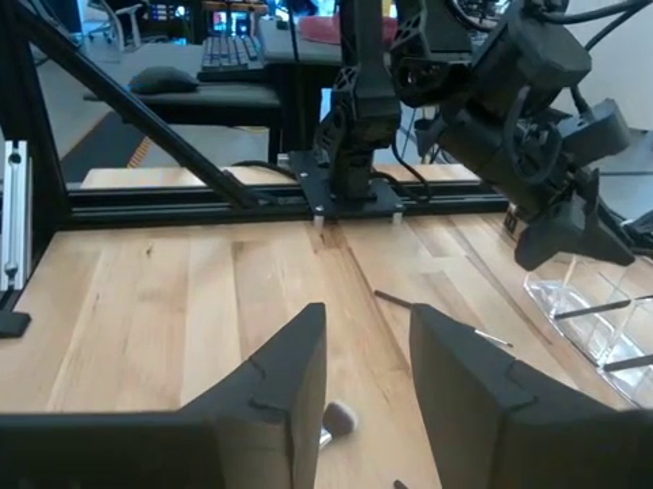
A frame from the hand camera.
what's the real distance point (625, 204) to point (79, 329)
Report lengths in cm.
~318.4cm
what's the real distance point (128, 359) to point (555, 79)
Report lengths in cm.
~39.4cm
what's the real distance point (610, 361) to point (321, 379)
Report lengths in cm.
~40.4cm
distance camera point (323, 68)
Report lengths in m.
0.825m.
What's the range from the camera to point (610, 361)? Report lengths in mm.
I'd estimate 392mm.
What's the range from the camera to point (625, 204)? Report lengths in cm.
Approximately 275.1cm.
